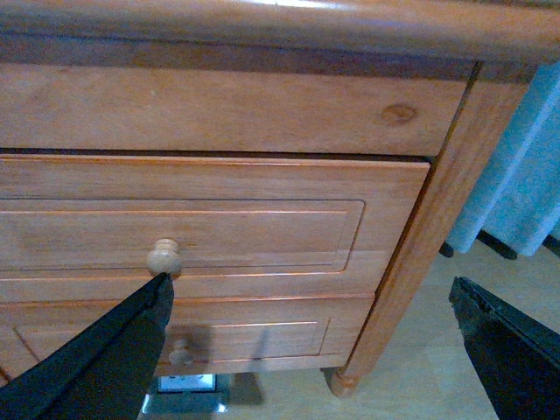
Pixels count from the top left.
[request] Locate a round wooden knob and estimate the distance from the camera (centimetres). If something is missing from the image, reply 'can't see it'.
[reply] (164, 255), 25.3 cm
